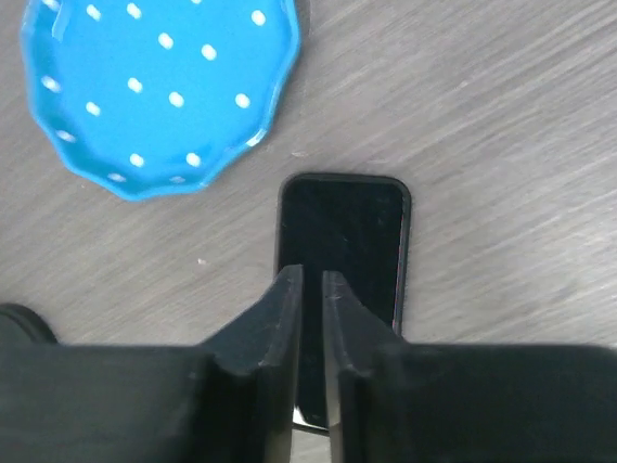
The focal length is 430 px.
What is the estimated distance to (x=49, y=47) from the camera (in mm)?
292

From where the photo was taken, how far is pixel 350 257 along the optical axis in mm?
236

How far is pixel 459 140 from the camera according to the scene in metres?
0.222

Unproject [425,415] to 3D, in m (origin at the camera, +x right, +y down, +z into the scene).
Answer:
(0.009, 0.014, 0.032)

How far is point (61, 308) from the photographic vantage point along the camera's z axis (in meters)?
0.320

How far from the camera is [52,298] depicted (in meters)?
0.322

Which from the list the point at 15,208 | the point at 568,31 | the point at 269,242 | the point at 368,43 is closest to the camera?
the point at 568,31

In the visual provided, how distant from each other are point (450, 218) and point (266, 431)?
0.184m

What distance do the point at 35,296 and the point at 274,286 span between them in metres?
0.288

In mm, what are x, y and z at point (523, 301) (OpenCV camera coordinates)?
(111, 36, 216)

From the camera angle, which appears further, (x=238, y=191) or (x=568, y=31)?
(x=238, y=191)

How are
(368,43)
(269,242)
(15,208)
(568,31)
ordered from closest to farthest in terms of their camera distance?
(568,31)
(368,43)
(269,242)
(15,208)

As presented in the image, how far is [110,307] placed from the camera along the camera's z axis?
30.4cm

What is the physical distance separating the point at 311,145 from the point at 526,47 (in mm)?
123

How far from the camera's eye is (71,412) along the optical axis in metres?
0.031

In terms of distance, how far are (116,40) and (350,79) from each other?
0.161 metres

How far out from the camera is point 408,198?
0.227 m

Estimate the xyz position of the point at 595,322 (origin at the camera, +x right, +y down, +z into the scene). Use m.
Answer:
(0.143, 0.045, 0.206)

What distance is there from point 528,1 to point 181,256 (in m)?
0.246

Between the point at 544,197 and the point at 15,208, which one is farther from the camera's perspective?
the point at 15,208

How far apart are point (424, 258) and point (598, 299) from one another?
86mm

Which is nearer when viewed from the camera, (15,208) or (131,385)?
(131,385)

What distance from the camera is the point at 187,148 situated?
0.873 feet
